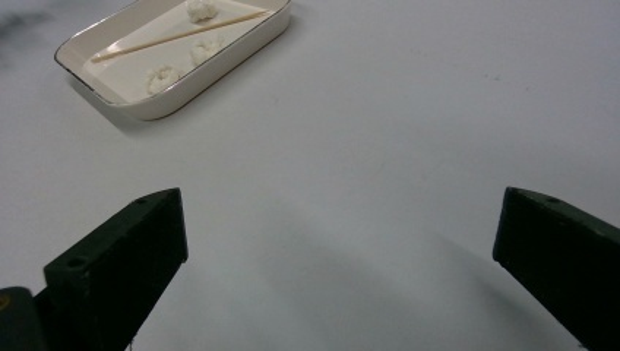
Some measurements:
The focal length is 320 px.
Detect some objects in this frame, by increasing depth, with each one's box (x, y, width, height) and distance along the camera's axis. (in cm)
1. white cotton ball: [146, 66, 37, 29], 20.6 cm
2. white cotton ball: [190, 38, 32, 28], 21.2 cm
3. white enamel tray: [56, 0, 234, 120], 22.8 cm

